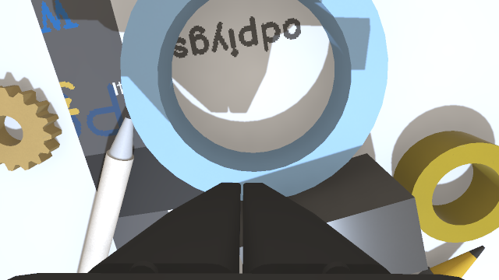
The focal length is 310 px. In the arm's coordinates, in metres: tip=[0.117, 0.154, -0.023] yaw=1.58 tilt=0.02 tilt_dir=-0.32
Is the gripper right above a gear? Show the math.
Gear: at (32, 127)
Where the gripper would land: (242, 175)
Error right in the image ~ -0.097 m
Error up in the image ~ 0.016 m
Image right, in the arm's axes = (cos(yaw), sin(yaw)) = (cos(1.58), sin(1.58)) = (-0.009, 1.000)
Image up, in the arm's axes = (-sin(yaw), cos(yaw)) = (-1.000, -0.009)
Move = error right * image right + error up * image up = -0.097 * (-0.009, 1.000) + 0.016 * (-1.000, -0.009) = (-0.015, -0.097) m
New position = tip + move = (0.117, 0.154) + (-0.015, -0.097) = (0.102, 0.057) m
Distance to move = sqrt((-0.015)**2 + (-0.097)**2) = 0.098 m
Lined up (within 0.02 m)? 0.098 >= 0.02, so no
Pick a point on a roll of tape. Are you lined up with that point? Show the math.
Roll of tape: at (274, 166)
Where the gripper would land: (242, 175)
Error right in the image ~ 0.014 m
Error up in the image ~ 0.003 m
Image right, in the arm's axes = (cos(yaw), sin(yaw)) = (cos(1.58), sin(1.58)) = (-0.009, 1.000)
Image up, in the arm's axes = (-sin(yaw), cos(yaw)) = (-1.000, -0.009)
Move = error right * image right + error up * image up = 0.014 * (-0.009, 1.000) + 0.003 * (-1.000, -0.009) = (-0.003, 0.014) m
New position = tip + move = (0.117, 0.154) + (-0.003, 0.014) = (0.114, 0.168) m
Distance to move = sqrt((-0.003)**2 + 0.014**2) = 0.014 m
Lined up (within 0.02 m)? 0.014 < 0.02, so yes
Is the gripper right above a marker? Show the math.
Marker: at (109, 197)
Where the gripper would land: (242, 175)
Error right in the image ~ -0.064 m
Error up in the image ~ -0.018 m
Image right, in the arm's axes = (cos(yaw), sin(yaw)) = (cos(1.58), sin(1.58)) = (-0.009, 1.000)
Image up, in the arm's axes = (-sin(yaw), cos(yaw)) = (-1.000, -0.009)
Move = error right * image right + error up * image up = -0.064 * (-0.009, 1.000) + (-0.018) * (-1.000, -0.009) = (0.019, -0.064) m
New position = tip + move = (0.117, 0.154) + (0.019, -0.064) = (0.136, 0.090) m
Distance to move = sqrt(0.019**2 + (-0.064)**2) = 0.067 m
Lined up (within 0.02 m)? 0.067 >= 0.02, so no
